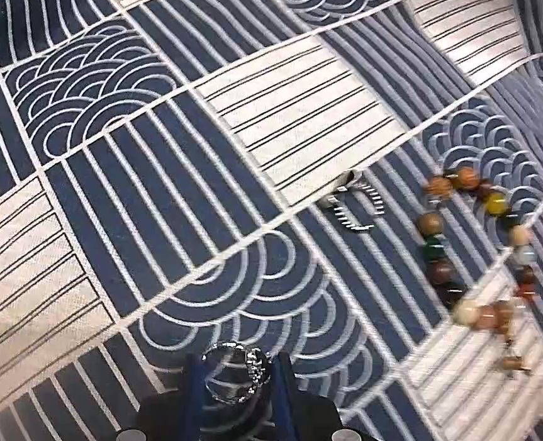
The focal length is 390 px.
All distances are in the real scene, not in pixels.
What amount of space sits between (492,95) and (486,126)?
0.030 m

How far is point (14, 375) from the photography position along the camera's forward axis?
111mm

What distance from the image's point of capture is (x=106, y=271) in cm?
13.3

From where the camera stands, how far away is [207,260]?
141 millimetres

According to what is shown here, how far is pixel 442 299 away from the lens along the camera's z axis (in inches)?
5.93

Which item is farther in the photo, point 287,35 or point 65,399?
point 287,35

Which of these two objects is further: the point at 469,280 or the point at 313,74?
the point at 313,74

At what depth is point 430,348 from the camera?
14.3cm

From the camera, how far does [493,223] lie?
171 millimetres

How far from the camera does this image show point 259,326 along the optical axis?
5.33 inches

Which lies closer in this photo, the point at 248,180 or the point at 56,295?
the point at 56,295

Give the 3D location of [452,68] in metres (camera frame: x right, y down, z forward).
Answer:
(0.111, -0.095, 0.206)

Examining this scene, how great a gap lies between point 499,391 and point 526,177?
11.8 centimetres

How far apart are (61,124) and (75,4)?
3.55 inches

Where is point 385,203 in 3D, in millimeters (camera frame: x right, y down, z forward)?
(49, -8, 163)

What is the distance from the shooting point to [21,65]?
163mm

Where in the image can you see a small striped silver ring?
[353, 206]

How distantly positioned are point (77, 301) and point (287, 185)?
0.307 ft
